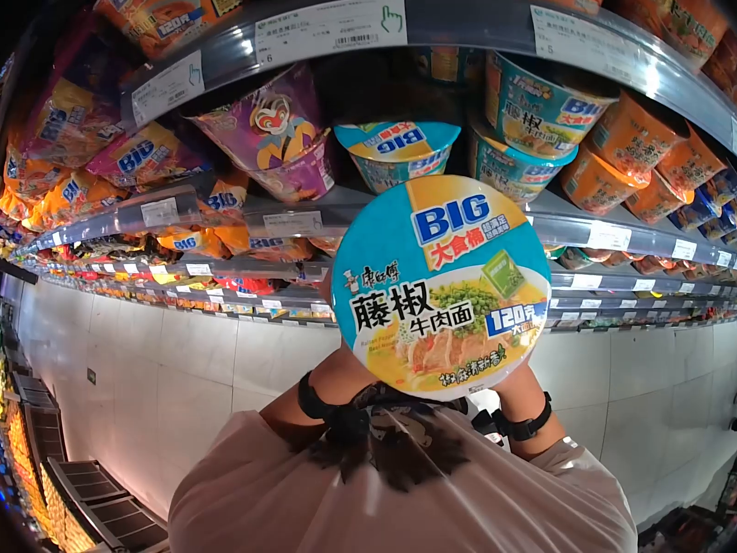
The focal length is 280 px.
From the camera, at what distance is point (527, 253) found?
0.169 metres

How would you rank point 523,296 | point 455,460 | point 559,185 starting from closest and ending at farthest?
point 523,296 → point 455,460 → point 559,185

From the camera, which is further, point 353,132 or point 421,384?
point 353,132

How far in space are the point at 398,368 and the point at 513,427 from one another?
0.268 m

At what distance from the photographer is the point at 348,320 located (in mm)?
175

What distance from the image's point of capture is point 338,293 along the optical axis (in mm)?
176

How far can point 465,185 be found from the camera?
174 millimetres

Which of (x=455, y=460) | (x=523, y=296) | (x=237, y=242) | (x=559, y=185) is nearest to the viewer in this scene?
(x=523, y=296)

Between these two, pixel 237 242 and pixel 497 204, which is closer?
pixel 497 204

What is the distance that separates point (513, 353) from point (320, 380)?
0.755 feet

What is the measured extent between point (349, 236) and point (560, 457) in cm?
39.5

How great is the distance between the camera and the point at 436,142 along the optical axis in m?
0.267

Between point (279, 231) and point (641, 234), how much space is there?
603mm

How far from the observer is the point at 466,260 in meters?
0.173

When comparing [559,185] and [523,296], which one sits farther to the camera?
[559,185]

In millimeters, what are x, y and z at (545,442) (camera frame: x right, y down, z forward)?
(245, 231, 286)

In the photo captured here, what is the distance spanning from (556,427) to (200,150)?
0.602 meters

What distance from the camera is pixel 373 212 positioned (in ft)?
0.580

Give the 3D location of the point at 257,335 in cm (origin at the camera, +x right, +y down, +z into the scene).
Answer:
(-67.7, 35.6, 160.6)

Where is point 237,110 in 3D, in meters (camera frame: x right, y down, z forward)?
(-0.112, -0.140, 0.190)

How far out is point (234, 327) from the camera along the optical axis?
1.606 metres

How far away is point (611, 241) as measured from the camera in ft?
1.065

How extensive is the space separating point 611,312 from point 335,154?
144.4 centimetres
